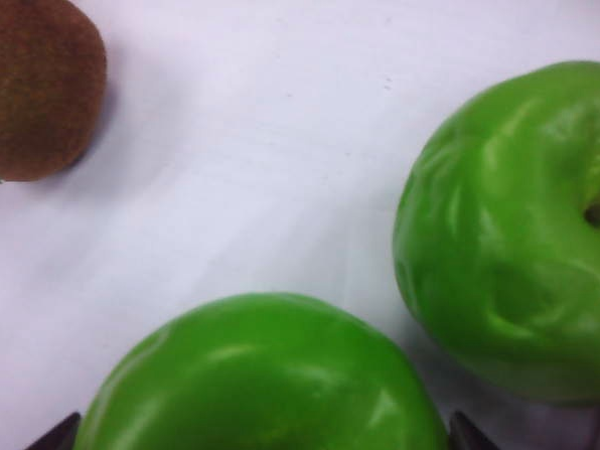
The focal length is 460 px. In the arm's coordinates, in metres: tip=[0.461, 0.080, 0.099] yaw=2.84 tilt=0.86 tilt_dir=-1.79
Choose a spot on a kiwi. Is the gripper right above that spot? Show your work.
Kiwi: at (43, 54)
Going straight down, the gripper lands at: (267, 418)
Error right in the image ≈ -0.078 m
Error up in the image ≈ 0.105 m
Image right, in the arm's axes = (cos(yaw), sin(yaw)) = (cos(2.84), sin(2.84)) = (-0.955, 0.297)
Image up, in the arm's axes = (-sin(yaw), cos(yaw)) = (-0.297, -0.955)
Move = error right · image right + error up · image up = -0.078 · (-0.955, 0.297) + 0.105 · (-0.297, -0.955) = (0.043, -0.123) m
New position = tip + move = (0.461, 0.080) + (0.043, -0.123) = (0.504, -0.043) m
Distance to move = √(0.043² + (-0.123)²) = 0.130 m
Lined up (within 0.02 m)? 0.130 ≥ 0.02, so no
